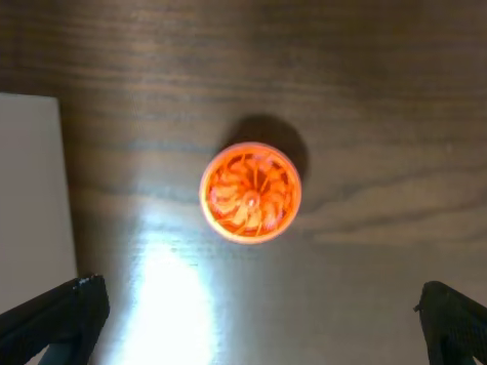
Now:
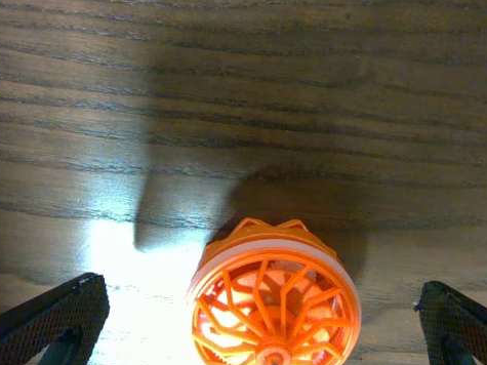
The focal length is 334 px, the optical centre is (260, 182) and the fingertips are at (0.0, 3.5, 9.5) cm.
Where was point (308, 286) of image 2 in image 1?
[269, 170]
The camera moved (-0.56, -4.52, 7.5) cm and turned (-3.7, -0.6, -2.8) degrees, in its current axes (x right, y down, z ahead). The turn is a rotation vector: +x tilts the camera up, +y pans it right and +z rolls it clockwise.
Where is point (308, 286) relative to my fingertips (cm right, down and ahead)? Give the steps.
Same point in image 1: (269, 170)
Lens distortion: small
Corrected for the turn = (269, 170) rotated by (3.7, 0.6, 2.8) degrees = (274, 149)
Shift in y = 149 - 286 = -137 px
Pixels from centre = 149 - 182 = -33 px
Depth = (focal length * move down - pixels from centre * move ahead) / shift = (334 * (-4.52) - (-33) * 7.5) / (-137) = (-1509.68 - (-247.5)) / (-137) = -1262.18 / (-137) = 9.2 cm
Right of the camera = (x - centre x) * depth / focal length = (308 - 260) * 9.2 / 334 = 1.3 cm
Down from the camera = (y - centre y) * depth / focal length = (286 - 182) * 9.2 / 334 = 2.9 cm
From the fingertips = (right, down, depth) - fingertips = (1.3, 2.9, 9.2) - (0.0, 3.5, 9.5) = (1.3, -0.6, -0.3) cm
Is that point where the fingertips would close? yes
